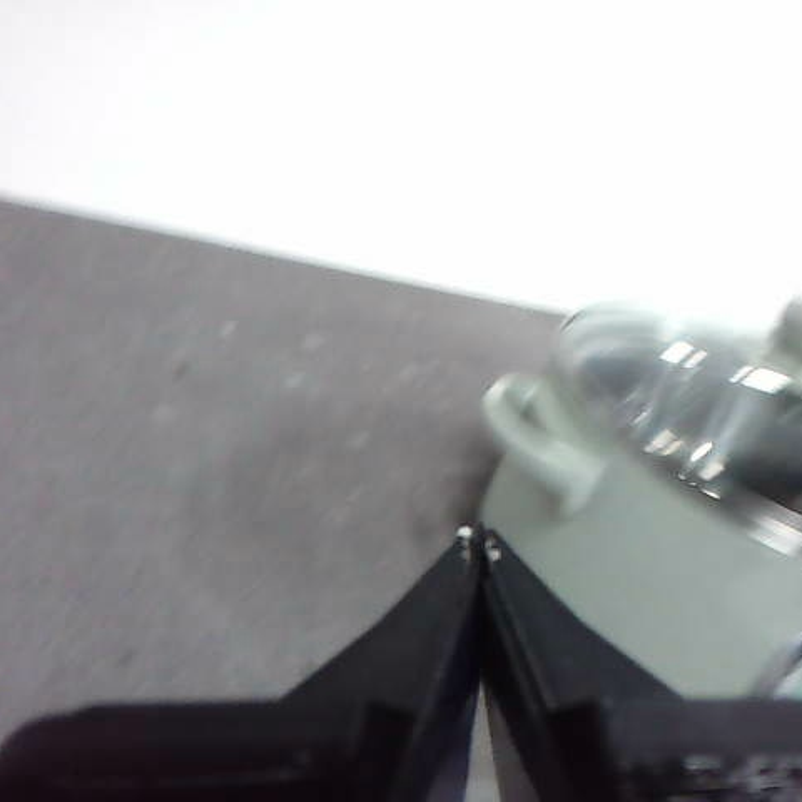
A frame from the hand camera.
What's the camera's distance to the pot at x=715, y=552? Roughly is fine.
287 mm.
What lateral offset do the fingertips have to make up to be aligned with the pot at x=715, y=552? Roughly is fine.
90 mm right.
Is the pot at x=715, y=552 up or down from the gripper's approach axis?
Down.
